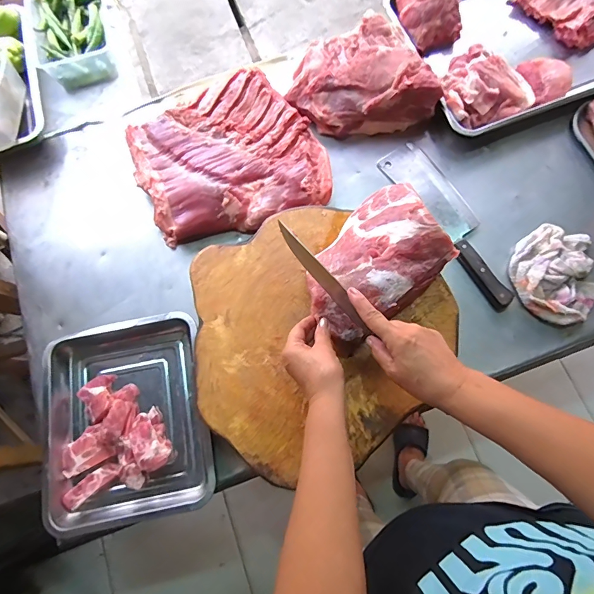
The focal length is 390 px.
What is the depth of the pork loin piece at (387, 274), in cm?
56.2
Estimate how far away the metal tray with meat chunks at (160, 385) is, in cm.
62.8
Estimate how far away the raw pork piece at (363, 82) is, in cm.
76.1
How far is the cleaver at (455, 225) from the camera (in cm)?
71.4
